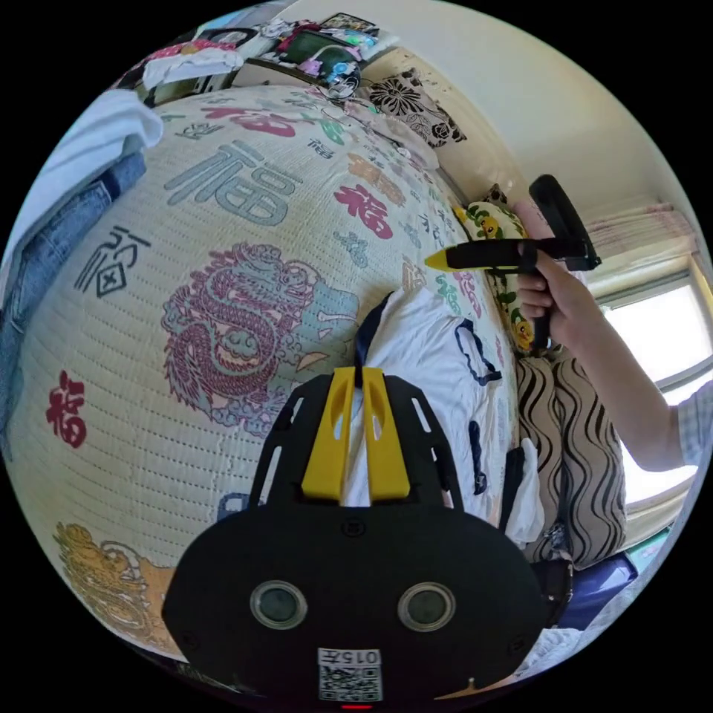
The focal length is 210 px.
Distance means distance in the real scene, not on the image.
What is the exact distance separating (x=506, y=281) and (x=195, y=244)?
1.081 meters

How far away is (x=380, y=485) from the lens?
0.062 m

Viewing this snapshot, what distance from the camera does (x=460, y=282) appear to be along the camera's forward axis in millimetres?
468

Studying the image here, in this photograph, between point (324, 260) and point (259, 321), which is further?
point (324, 260)

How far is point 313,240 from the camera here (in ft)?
0.649

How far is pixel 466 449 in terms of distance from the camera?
0.311 m

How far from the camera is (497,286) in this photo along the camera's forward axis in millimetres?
822

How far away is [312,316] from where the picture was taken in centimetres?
17.8

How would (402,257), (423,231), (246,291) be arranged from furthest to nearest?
(423,231)
(402,257)
(246,291)

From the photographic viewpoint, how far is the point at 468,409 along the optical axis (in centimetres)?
33.6

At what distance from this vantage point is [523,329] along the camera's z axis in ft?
2.475

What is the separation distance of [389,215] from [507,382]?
0.692 m

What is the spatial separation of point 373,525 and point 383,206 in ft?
1.436

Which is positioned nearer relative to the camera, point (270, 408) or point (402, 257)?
point (270, 408)

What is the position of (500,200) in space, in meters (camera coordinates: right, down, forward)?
(0.971, -1.120, 0.965)

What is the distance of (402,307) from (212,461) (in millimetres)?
247

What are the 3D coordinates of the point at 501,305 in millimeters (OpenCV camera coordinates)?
(668, -274, 828)

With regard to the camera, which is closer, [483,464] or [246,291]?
[246,291]

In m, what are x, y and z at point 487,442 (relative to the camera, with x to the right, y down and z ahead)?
(0.282, 0.173, 0.391)

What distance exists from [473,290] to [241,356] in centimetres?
62.5

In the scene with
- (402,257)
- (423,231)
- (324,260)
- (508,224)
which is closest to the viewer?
(324,260)

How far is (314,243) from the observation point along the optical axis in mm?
197

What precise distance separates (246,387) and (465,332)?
0.375 meters
